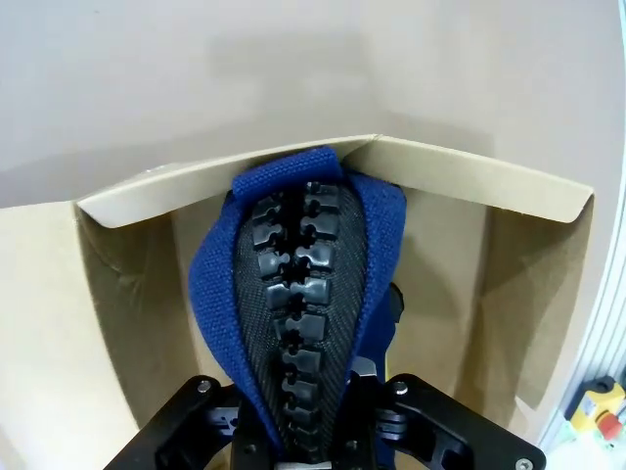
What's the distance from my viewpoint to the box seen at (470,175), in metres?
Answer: 0.096 m
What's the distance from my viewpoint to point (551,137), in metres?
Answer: 0.172 m
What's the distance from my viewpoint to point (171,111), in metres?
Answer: 0.168 m
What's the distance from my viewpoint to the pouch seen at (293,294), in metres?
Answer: 0.084 m
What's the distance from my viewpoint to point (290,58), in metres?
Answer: 0.161 m
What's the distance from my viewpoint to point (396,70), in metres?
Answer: 0.163 m
